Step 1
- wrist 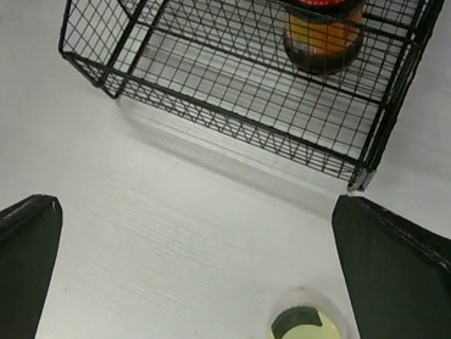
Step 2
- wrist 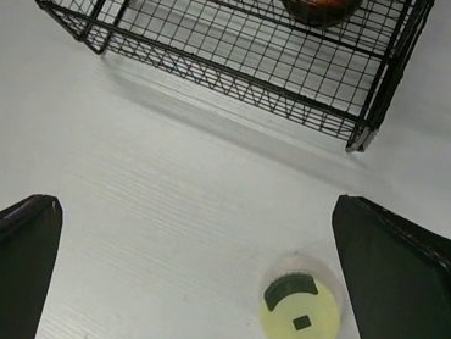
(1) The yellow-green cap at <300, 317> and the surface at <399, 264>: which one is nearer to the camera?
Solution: The surface at <399, 264>.
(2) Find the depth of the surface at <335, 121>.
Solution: 403 mm.
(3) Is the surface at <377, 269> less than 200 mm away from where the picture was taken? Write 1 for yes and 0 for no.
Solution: 1
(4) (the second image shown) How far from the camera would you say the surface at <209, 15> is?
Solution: 436 mm.
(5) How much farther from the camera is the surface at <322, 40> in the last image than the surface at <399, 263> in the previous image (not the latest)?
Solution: 308 mm.
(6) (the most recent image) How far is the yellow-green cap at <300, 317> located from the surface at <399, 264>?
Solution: 194 mm.
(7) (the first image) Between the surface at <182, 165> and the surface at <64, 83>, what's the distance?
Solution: 162 mm.
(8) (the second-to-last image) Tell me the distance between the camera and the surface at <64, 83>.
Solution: 497 mm.
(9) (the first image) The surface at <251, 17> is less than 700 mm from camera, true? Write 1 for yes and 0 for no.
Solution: 1
